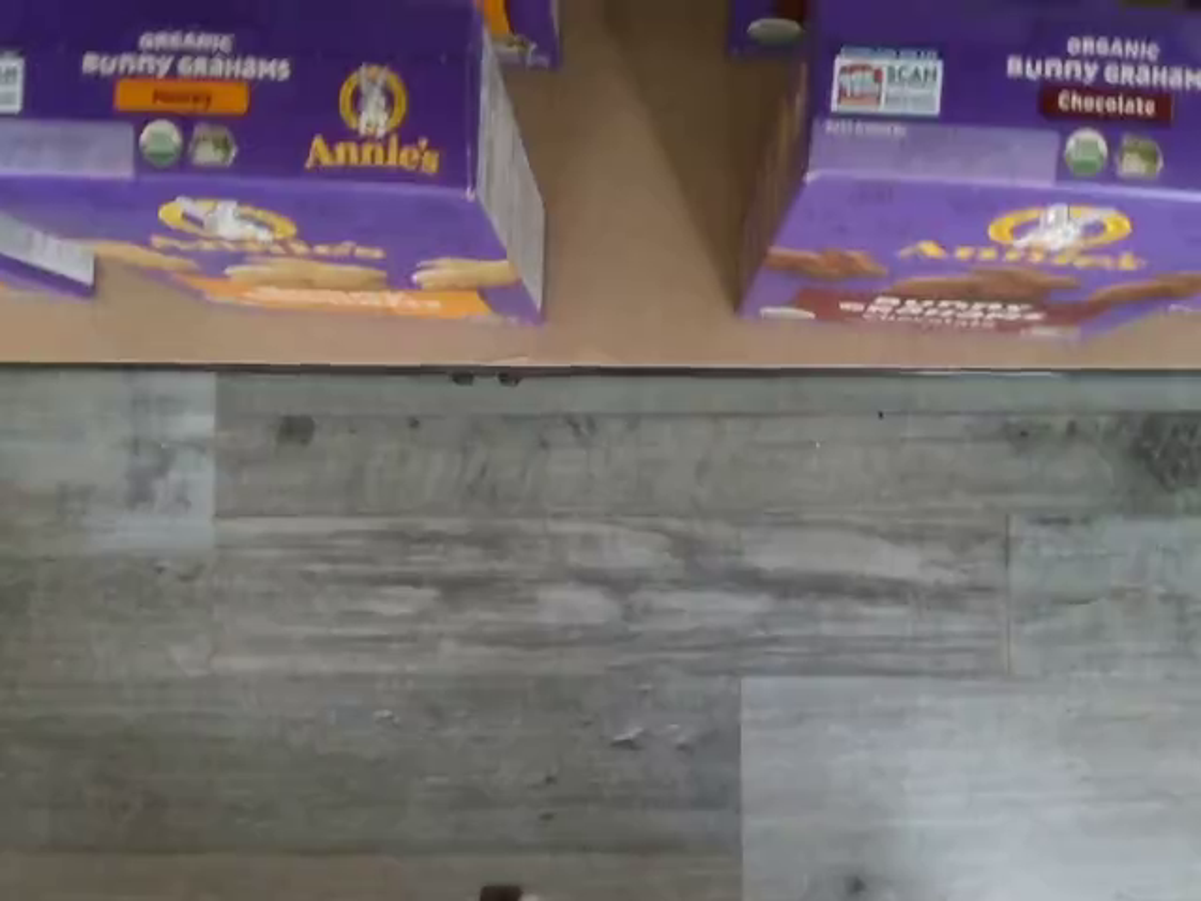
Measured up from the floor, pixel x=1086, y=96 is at 27 centimeters.
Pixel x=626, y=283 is 7 centimeters above the floor.
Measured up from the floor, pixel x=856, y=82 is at 27 centimeters.
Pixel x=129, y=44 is 27 centimeters above the floor.
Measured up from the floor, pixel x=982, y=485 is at 0 centimeters.
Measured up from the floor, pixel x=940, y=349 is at 7 centimeters.
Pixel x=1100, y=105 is 27 centimeters above the floor.
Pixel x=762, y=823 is 0 centimeters above the floor.
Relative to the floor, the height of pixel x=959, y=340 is 7 centimeters.
